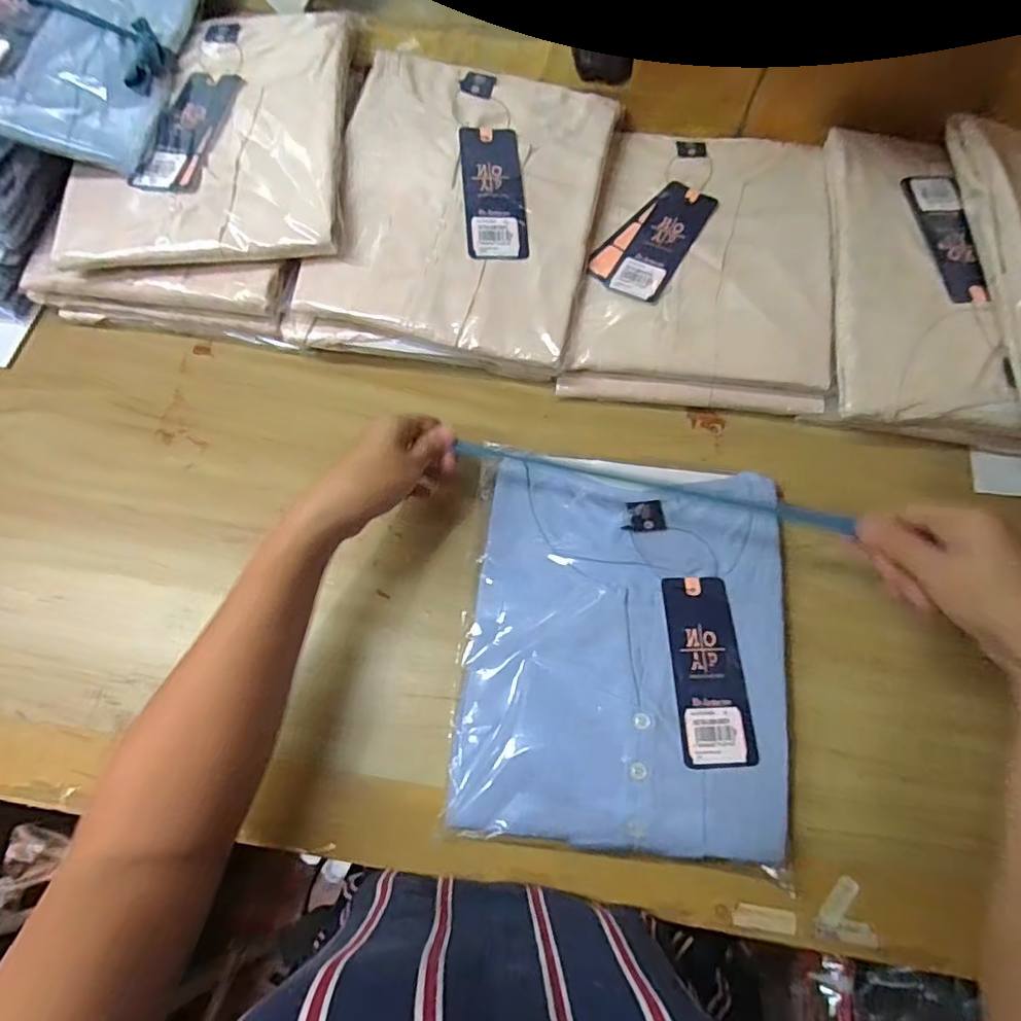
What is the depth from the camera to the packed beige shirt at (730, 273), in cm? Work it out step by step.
Edge pixels: (571, 330), (833, 328)
Real size across the view: about 21.1 cm
Size in the image = sqrt((833 - 571)^2 + (330 - 328)^2) = 262 px
Focal length: about 590 px
Depth = focal length * real size / size in the image = 590 * 21.1 / 262 = 47.5 cm
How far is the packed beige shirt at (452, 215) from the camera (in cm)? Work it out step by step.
Edge pixels: (487, 73), (421, 355)
Real size across the view: about 22.8 cm
Size in the image = sqrt((487 - 421)^2 + (355 - 73)^2) = 290 px
Depth = focal length * real size / size in the image = 590 * 22.8 / 290 = 46.4 cm
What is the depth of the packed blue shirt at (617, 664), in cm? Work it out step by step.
Edge pixels: (620, 479), (620, 854)
Real size across the view: about 25.2 cm
Size in the image = 854 - 479 = 375 px
Depth = focal length * real size / size in the image = 590 * 25.2 / 375 = 39.6 cm
